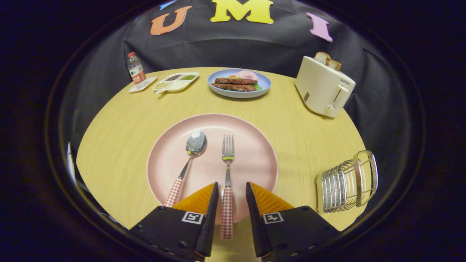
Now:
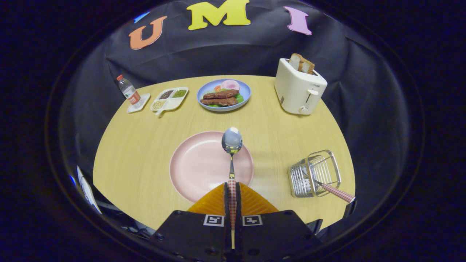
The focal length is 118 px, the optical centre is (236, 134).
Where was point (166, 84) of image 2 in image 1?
[176, 70]
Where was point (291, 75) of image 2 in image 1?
[319, 68]
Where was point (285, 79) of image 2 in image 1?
[311, 73]
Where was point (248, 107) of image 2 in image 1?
[267, 98]
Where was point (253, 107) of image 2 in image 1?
[272, 100]
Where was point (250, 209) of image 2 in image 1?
on the gripper
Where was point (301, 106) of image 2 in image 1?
[328, 105]
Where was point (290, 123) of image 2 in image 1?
[315, 123]
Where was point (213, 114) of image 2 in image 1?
[224, 99]
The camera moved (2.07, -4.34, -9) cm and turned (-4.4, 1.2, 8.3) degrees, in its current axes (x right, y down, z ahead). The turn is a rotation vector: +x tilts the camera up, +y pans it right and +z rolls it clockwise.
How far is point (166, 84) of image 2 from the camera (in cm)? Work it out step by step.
Match in image 1: (176, 70)
Lens distortion: too large to triangulate
Depth by eye ≈ 53.0 cm
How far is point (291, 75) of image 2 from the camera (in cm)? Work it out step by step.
Match in image 1: (319, 68)
Lens distortion: too large to triangulate
Depth by eye ≈ 27.7 cm
